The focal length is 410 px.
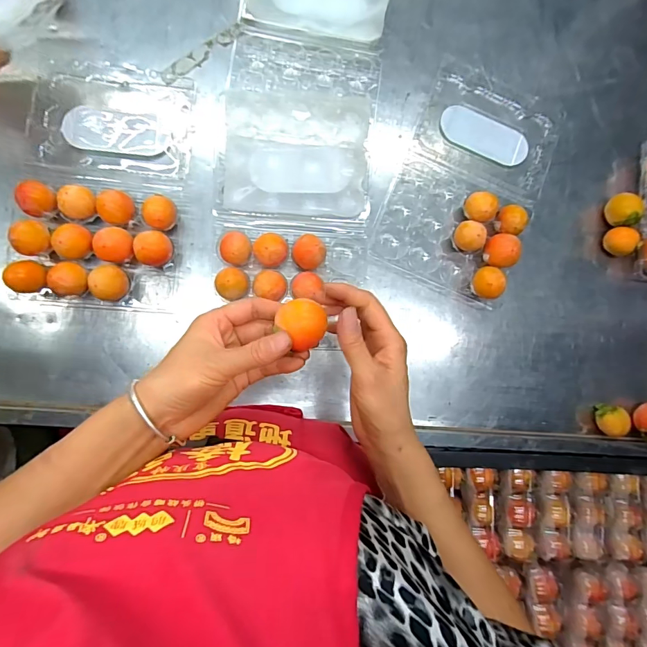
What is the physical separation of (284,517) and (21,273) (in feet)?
1.43

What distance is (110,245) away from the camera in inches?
18.79

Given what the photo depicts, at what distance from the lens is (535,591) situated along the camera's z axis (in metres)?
0.56

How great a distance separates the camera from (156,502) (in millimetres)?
246

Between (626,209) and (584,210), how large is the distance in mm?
52

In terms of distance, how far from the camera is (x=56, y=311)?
0.52 m

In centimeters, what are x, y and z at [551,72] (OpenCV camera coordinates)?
(34.5, -37.9, 61.5)

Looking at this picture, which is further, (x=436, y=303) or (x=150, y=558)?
(x=436, y=303)

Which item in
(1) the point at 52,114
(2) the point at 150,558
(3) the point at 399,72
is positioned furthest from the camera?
(3) the point at 399,72

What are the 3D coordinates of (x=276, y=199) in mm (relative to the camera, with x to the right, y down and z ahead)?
(-61, -160, 528)

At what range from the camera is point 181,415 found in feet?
1.01

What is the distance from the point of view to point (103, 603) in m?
0.17

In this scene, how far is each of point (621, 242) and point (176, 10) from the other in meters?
0.69

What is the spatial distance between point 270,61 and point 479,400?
53.7cm

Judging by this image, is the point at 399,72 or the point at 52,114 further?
the point at 399,72

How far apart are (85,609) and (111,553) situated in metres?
0.04

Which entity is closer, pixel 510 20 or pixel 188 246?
pixel 188 246

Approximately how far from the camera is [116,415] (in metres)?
0.29

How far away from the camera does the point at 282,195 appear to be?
0.53 m

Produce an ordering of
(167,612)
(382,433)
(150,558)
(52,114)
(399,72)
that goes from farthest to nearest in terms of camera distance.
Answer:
(399,72) > (52,114) > (382,433) > (150,558) > (167,612)

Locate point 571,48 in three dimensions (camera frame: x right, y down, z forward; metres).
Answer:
(0.380, -0.421, 0.623)

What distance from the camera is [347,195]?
1.784 feet

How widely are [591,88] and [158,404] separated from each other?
745 mm
